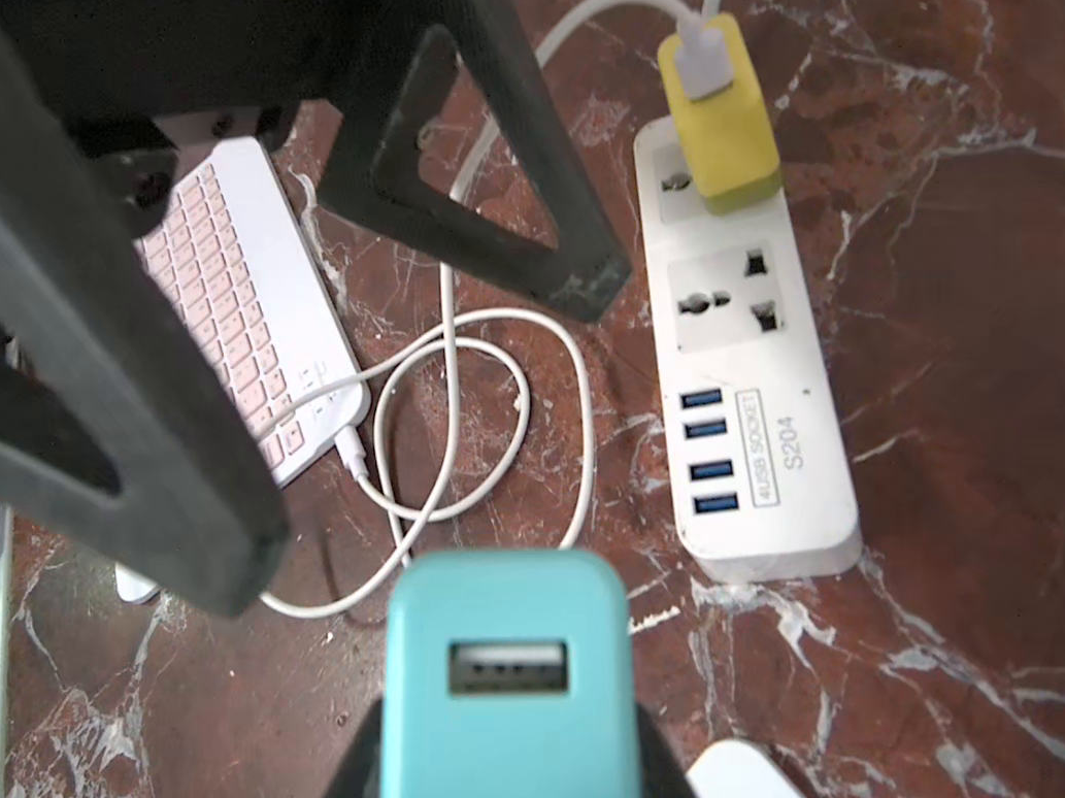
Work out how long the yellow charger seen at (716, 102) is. 5.5 centimetres
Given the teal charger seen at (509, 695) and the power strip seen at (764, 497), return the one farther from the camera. The power strip
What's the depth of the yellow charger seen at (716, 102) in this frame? 20.8 centimetres
